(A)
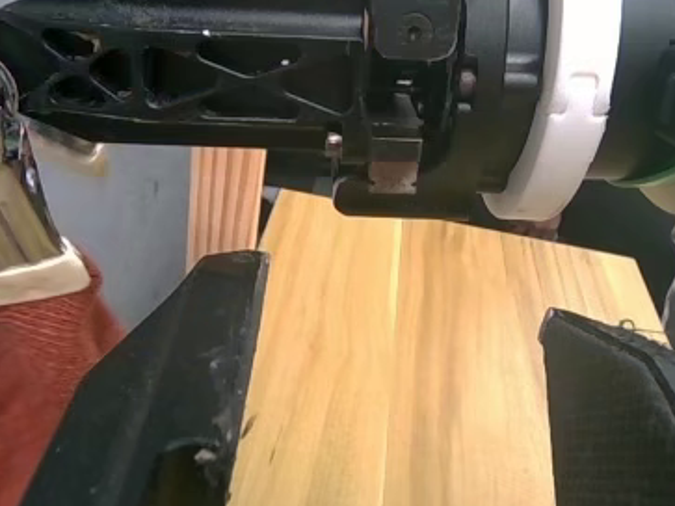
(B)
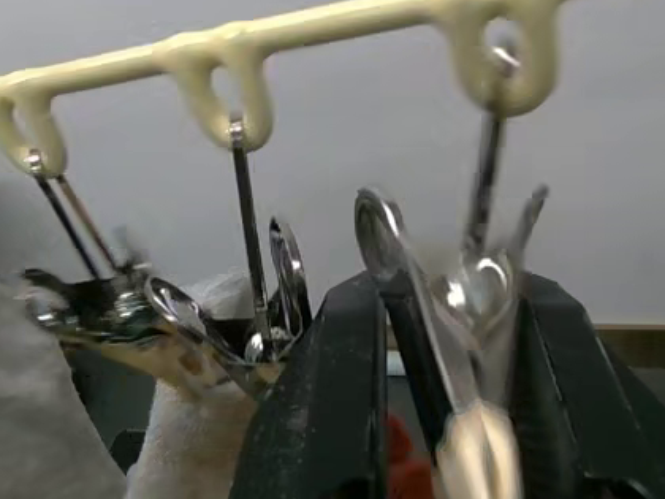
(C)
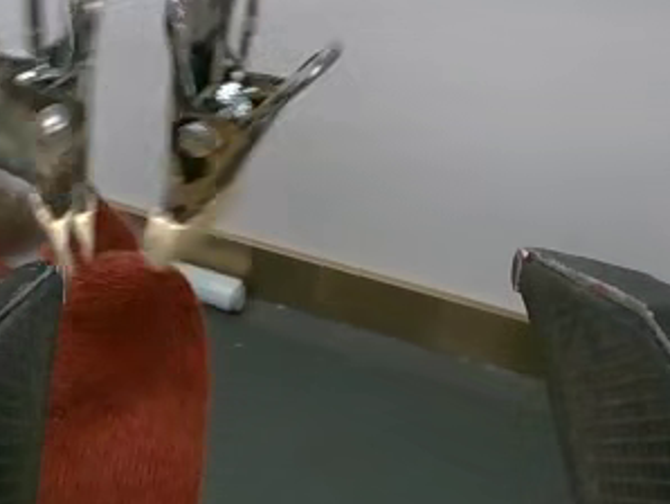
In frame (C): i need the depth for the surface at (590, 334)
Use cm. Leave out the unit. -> 9.2
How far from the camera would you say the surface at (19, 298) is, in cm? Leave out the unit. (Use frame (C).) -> 8.5
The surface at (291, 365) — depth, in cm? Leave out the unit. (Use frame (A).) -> 45.5
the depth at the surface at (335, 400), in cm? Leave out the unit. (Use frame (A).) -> 42.5
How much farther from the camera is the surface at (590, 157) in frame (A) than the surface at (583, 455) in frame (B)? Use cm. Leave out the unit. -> 5.9
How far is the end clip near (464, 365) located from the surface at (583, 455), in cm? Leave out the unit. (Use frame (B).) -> 2.0
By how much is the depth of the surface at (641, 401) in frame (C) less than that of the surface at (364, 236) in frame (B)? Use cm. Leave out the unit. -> 2.3
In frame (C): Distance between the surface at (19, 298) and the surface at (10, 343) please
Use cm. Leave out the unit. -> 0.7
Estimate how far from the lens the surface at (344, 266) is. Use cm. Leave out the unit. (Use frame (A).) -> 53.9
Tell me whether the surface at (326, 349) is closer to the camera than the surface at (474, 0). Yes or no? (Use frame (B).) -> Yes.
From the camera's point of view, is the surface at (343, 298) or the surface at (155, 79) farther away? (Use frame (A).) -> surface at (343, 298)
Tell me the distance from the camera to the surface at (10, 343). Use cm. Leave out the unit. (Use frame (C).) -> 7.9
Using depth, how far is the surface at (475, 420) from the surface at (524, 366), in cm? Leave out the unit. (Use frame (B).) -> 0.9
